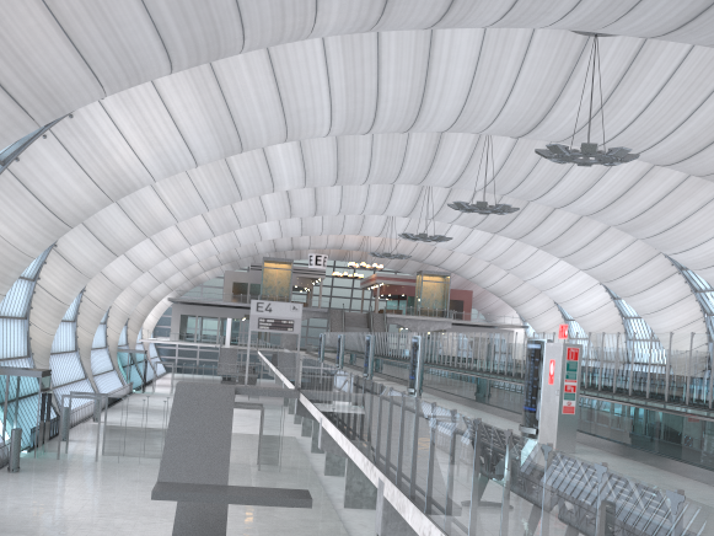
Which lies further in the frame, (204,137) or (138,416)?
(138,416)

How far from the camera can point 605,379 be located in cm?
2392

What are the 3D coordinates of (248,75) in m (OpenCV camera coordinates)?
(-4.25, -7.56, 43.77)

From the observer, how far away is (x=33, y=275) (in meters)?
62.2

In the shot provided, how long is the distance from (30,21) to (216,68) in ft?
54.6

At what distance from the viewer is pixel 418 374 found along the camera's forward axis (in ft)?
108

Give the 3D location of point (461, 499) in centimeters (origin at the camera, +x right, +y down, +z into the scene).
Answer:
(84, 187, 866)

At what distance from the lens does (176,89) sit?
43.3 meters

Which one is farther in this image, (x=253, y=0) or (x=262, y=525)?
(x=262, y=525)

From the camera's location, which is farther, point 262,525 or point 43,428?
point 43,428

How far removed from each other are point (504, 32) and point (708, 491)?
1253 inches

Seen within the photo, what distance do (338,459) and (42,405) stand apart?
14.2 m

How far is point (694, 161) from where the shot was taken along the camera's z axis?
51.3 metres

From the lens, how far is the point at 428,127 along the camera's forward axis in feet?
167

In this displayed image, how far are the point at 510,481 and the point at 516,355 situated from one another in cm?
2488

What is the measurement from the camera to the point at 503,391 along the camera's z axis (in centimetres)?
2682

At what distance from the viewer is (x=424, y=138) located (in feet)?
207

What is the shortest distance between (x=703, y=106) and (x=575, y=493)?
43.7 meters

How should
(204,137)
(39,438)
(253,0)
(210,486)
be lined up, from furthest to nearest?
(39,438) > (204,137) > (253,0) > (210,486)

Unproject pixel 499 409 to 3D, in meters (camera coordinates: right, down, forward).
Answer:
(3.51, 3.50, 26.59)

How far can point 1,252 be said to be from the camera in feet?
151

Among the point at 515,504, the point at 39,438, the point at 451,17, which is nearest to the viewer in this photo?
the point at 515,504

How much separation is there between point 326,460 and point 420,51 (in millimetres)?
20472
